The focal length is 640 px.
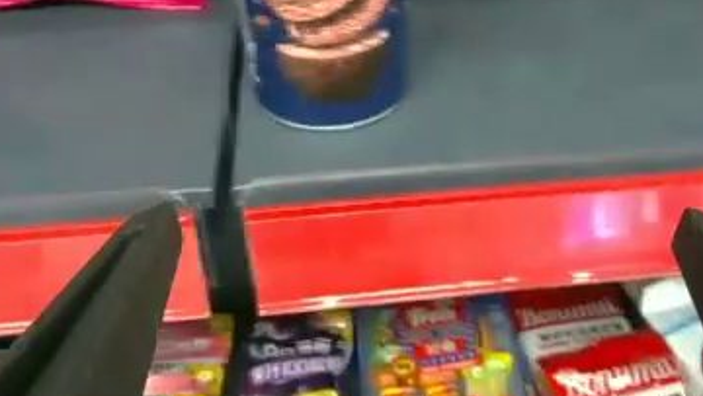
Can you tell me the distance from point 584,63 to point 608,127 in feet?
0.16

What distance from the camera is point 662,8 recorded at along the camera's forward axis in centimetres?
31.3

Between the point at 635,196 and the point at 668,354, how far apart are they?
44.1 centimetres

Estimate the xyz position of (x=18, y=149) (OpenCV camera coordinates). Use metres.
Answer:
(-0.131, -0.018, 0.261)

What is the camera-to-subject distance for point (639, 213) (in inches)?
8.76

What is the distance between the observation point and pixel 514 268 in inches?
8.95

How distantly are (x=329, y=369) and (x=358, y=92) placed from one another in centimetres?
43.8

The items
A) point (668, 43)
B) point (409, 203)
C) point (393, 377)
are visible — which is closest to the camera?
point (409, 203)

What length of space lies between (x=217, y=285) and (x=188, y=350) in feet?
1.48

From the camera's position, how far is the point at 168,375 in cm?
62.3

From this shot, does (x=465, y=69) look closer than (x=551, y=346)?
Yes

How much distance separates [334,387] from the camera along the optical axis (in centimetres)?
61.1

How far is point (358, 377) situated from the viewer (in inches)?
24.63

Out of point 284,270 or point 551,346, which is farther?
point 551,346

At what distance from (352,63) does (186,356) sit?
49.3cm

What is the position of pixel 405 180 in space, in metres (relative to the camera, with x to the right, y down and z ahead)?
(0.020, -0.006, 0.230)

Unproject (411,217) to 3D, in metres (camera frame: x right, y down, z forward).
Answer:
(0.021, 0.007, 0.220)

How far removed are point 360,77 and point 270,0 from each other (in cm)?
4.0

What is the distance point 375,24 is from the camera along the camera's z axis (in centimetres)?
22.6

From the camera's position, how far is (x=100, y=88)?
0.29m

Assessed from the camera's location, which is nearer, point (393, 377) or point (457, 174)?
point (457, 174)

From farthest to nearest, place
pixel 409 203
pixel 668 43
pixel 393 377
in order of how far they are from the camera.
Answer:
pixel 393 377, pixel 668 43, pixel 409 203

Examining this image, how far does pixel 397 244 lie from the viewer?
0.735 feet
